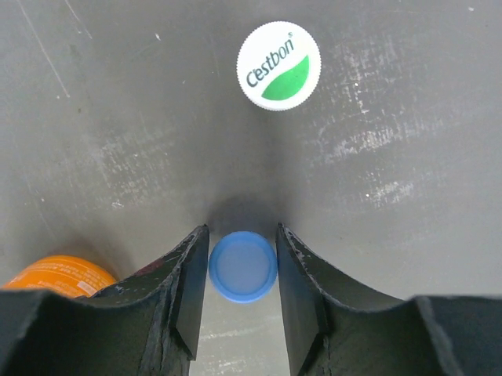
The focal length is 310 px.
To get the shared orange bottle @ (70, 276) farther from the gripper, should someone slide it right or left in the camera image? left
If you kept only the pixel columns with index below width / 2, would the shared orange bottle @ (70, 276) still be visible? yes
